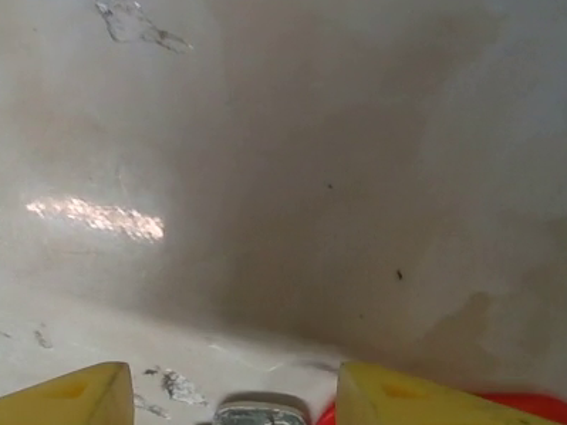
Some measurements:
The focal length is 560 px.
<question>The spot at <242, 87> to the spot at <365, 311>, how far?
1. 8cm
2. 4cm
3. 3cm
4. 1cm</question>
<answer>2</answer>
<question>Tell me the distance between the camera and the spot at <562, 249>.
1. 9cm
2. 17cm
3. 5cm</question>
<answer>1</answer>
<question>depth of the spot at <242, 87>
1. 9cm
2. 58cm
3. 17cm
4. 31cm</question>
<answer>1</answer>
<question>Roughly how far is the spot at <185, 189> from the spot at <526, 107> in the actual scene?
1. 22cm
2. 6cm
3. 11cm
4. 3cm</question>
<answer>2</answer>
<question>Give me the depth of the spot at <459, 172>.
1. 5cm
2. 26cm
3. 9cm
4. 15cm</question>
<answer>3</answer>
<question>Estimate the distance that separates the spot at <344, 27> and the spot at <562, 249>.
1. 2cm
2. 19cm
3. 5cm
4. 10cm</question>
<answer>3</answer>
